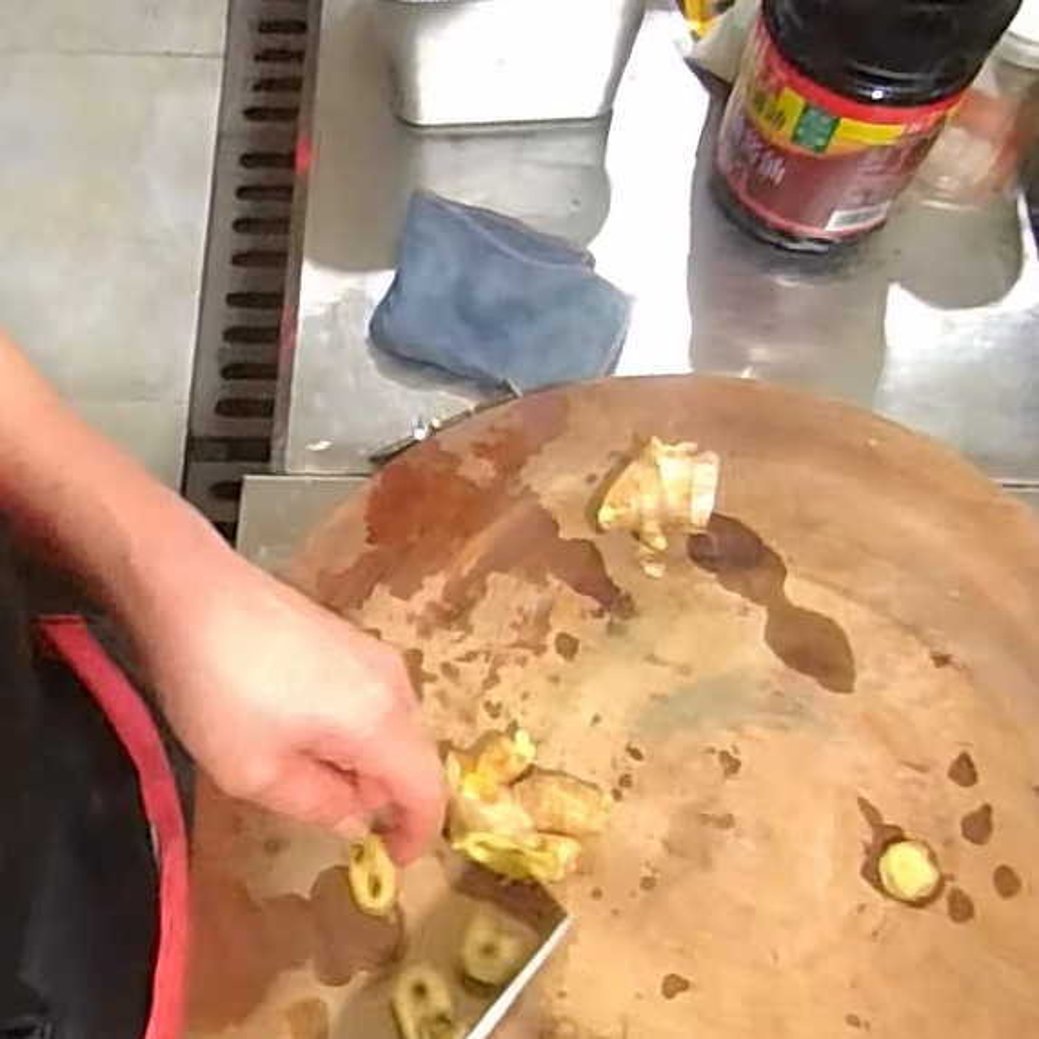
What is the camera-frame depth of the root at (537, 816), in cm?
42.1
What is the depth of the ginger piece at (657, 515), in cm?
46.8
